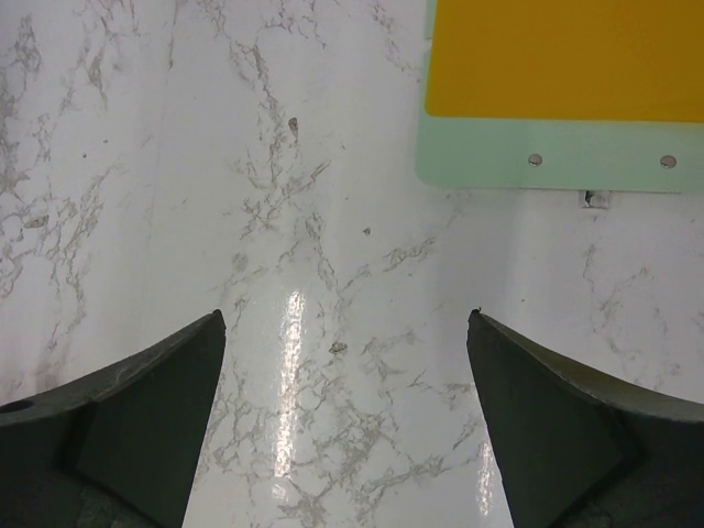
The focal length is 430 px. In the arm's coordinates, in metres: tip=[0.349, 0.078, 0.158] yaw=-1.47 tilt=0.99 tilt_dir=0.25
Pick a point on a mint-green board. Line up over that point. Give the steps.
Mint-green board: pixel (460, 151)
Spot straight below the gripper: (396, 318)
Offset right in the image: about 0.045 m
Offset up in the image: about 0.105 m
Image right, in the arm's axes = (cos(yaw), sin(yaw)) = (cos(-1.47), sin(-1.47)) = (0.101, -0.995)
Image up, in the arm's axes = (-sin(yaw), cos(yaw)) = (0.995, 0.101)
Move = offset right * image right + offset up * image up = 0.045 * (0.101, -0.995) + 0.105 * (0.995, 0.101) = (0.109, -0.034) m
New position = tip + move = (0.349, 0.078) + (0.109, -0.034) = (0.458, 0.044) m
Distance to move = sqrt(0.109^2 + (-0.034)^2) = 0.114 m
Lined up already (within 0.02 m)? 0.114 >= 0.02, so no
